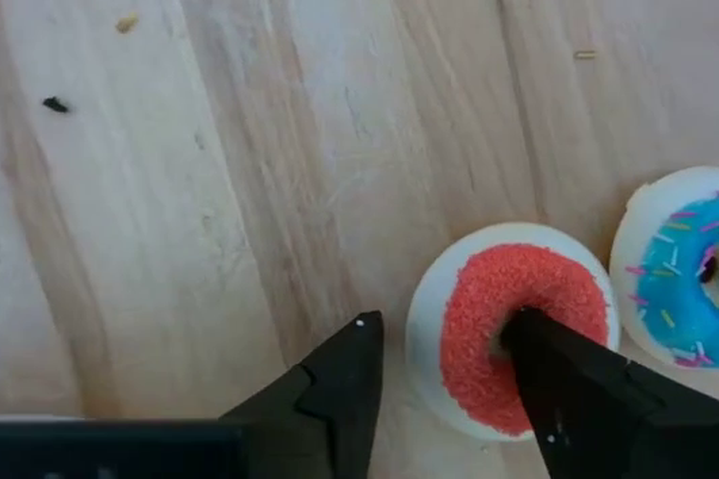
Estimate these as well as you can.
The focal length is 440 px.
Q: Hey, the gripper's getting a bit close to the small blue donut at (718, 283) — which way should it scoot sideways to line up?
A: Right
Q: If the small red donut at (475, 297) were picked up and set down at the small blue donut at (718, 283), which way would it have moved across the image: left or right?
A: Right
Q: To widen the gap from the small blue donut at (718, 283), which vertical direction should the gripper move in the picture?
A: Down
